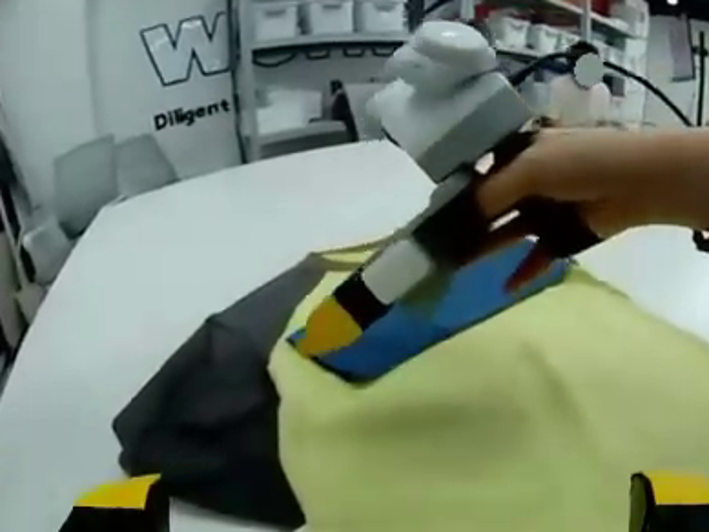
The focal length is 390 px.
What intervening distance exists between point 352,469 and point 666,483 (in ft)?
0.57

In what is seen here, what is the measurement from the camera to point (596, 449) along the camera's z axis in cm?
18.5

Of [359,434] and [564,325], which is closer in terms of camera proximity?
[359,434]

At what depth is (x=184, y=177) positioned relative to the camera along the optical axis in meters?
2.46

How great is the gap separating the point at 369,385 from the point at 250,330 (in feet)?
0.43

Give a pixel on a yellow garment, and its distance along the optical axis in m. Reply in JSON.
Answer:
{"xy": [542, 439], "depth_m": 0.201}

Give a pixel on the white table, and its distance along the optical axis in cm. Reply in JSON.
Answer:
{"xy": [175, 255], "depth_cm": 52.7}

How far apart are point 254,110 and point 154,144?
0.59 metres

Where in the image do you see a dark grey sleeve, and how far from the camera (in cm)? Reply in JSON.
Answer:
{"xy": [221, 403], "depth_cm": 25.4}

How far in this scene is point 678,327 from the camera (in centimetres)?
27.2

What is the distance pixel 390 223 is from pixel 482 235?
1.111ft

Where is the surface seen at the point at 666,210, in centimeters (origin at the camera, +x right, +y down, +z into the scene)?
(14.7, -3.2, 14.0)

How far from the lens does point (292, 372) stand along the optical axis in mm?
283

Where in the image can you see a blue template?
(438, 317)

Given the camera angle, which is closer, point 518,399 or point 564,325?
point 518,399

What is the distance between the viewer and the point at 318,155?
105.3cm

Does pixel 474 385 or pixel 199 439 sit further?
pixel 474 385

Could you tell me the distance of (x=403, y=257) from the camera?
0.20 metres

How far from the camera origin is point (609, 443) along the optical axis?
0.612 ft

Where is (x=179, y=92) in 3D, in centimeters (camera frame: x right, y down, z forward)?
(-120.5, -119.4, 224.9)

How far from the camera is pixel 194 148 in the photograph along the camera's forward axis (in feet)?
7.98
